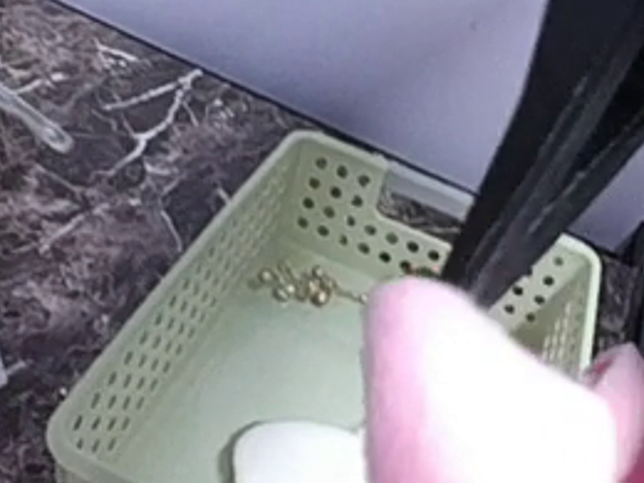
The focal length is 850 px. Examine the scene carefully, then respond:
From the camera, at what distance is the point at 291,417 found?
462 mm

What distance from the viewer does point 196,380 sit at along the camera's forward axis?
18.32 inches

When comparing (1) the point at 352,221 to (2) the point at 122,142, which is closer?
(1) the point at 352,221

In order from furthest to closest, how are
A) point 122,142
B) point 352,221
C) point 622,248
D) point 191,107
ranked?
1. point 622,248
2. point 191,107
3. point 122,142
4. point 352,221

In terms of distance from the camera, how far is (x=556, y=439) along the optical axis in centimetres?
8.4

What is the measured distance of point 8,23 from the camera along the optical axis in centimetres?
71.3

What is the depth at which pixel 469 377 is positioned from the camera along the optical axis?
0.084 meters

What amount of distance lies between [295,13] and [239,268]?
0.330m

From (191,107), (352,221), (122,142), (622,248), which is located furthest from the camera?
(622,248)

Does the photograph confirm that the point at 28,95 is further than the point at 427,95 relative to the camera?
No

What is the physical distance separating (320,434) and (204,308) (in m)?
0.096

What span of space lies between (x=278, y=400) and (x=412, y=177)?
0.531 ft

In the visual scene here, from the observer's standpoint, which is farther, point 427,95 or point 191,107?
point 427,95

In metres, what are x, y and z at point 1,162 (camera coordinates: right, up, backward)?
(-0.226, 0.051, -0.568)

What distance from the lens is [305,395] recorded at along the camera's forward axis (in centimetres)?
47.7

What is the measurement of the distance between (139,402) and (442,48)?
1.425ft

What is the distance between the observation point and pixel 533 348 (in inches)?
21.39

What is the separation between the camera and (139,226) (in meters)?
0.556

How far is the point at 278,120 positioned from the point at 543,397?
0.636m

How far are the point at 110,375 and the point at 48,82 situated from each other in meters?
0.370

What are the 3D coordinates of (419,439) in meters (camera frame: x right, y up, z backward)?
(0.009, -0.019, -0.081)

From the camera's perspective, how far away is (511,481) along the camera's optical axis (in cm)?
7.8

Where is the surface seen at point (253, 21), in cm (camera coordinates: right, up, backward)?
(-6.6, 20.4, -77.9)
